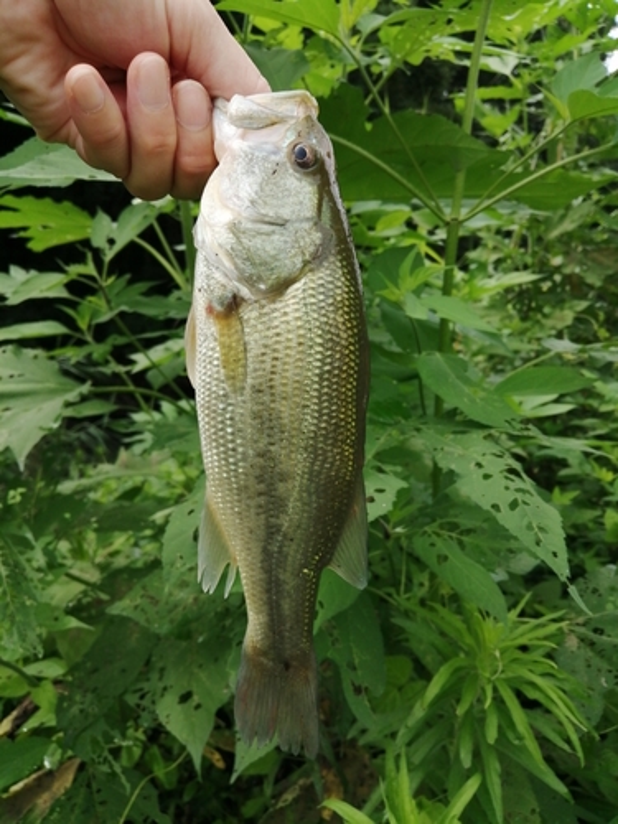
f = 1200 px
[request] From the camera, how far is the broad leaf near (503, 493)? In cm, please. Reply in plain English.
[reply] The distance from the camera to the broad leaf near (503, 493) is 72.2cm.
